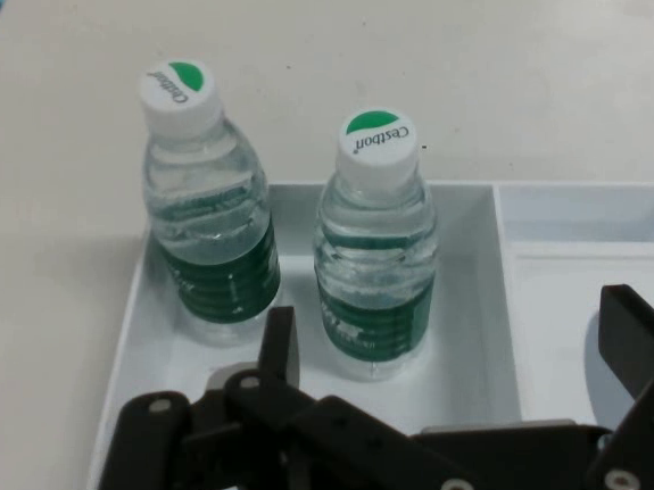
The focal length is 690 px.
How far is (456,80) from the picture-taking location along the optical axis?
0.545 m

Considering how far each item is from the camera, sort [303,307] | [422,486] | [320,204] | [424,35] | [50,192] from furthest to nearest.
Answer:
[424,35] > [50,192] > [303,307] > [320,204] > [422,486]

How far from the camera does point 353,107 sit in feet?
1.747

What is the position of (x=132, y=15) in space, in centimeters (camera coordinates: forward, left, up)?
(60.4, 17.0, 20.1)

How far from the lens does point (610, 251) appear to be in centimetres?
35.5

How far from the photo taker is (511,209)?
394mm

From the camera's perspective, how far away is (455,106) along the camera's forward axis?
530 mm

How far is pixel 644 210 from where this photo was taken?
39.3 cm

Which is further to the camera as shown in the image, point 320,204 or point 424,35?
point 424,35

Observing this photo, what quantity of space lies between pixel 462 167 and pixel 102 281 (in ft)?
0.853

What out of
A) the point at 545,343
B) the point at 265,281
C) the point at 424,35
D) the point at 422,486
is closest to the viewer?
the point at 422,486

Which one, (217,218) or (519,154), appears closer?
(217,218)

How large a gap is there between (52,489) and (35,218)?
19.1 centimetres

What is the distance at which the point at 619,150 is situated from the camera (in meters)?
0.500

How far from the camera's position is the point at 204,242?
323 mm

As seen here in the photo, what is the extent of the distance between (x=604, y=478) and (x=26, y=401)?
38.0cm

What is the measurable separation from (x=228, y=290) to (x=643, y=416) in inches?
10.49

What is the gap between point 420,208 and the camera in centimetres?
28.7

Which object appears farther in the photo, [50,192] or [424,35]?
[424,35]

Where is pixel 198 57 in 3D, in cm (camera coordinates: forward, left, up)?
(57.0, 10.6, 15.6)

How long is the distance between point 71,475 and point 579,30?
50.4 cm

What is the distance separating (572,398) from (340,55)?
0.351 meters

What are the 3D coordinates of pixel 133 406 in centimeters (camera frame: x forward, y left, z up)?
(12.9, 3.6, -3.0)
